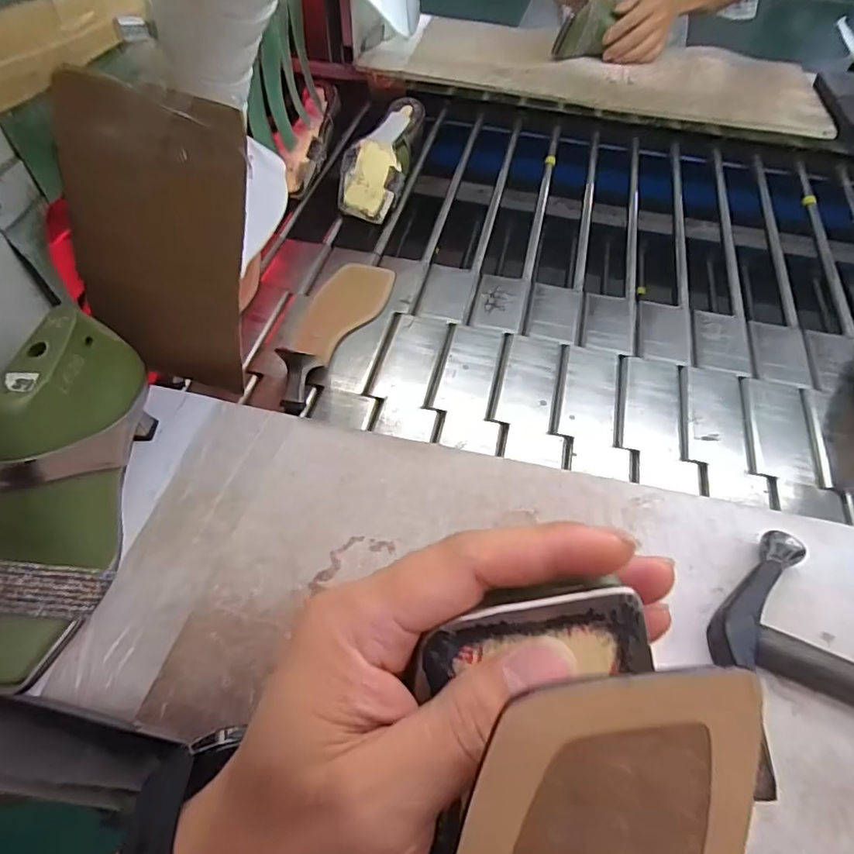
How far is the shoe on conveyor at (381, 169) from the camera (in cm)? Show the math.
Opposite edges: (402, 97), (363, 220)
Actual size ≈ 18.0 cm
Apparent size = √((402 - 363)² + (220 - 97)²) = 129 px
Focal length ≈ 550 px
Depth = focal length × actual size / apparent size = 550 × 18.0 / 129 = 76.7 cm
